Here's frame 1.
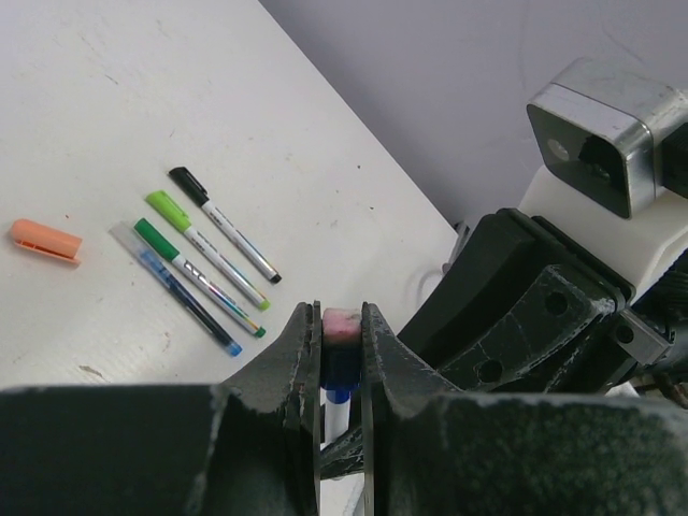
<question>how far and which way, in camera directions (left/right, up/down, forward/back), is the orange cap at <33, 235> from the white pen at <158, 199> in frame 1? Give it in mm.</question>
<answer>49 mm left / 36 mm down / 80 mm back</answer>
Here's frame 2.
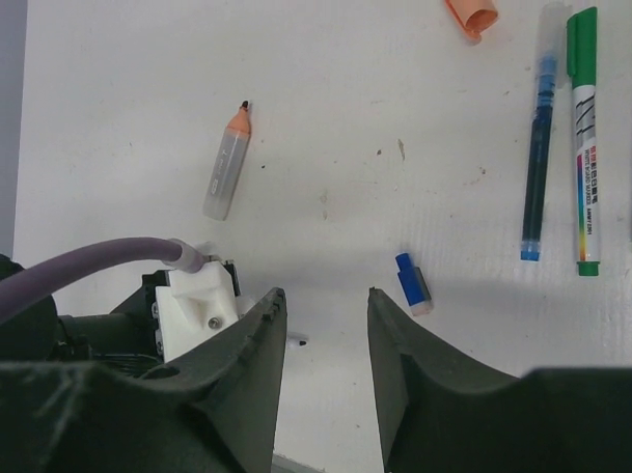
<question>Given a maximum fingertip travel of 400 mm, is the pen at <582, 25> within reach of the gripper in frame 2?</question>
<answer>yes</answer>
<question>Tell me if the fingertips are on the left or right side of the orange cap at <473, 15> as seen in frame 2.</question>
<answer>left</answer>
